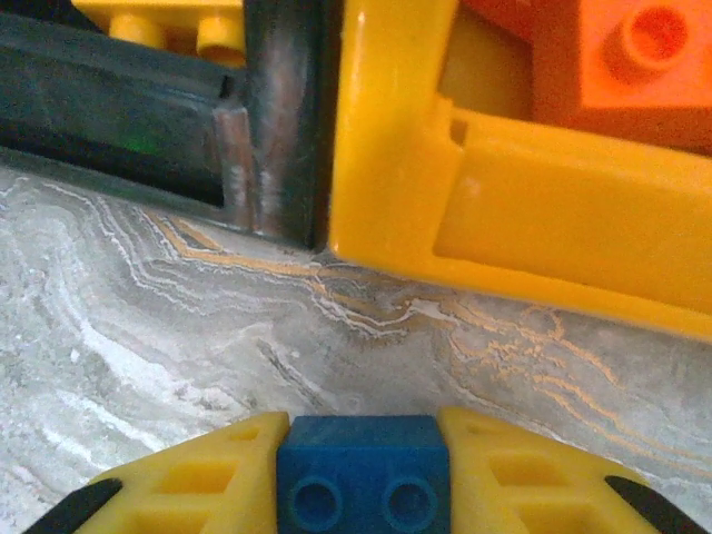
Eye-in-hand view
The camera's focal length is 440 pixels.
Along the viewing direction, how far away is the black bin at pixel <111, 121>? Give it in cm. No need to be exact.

About 6 cm.

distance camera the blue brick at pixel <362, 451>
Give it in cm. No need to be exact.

About 8 cm.

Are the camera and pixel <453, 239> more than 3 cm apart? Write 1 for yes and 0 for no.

1

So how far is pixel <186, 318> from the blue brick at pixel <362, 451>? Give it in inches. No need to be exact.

About 2 in.

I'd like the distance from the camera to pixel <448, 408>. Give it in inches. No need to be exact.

About 4 in.

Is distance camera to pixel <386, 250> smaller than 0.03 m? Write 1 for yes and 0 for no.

0

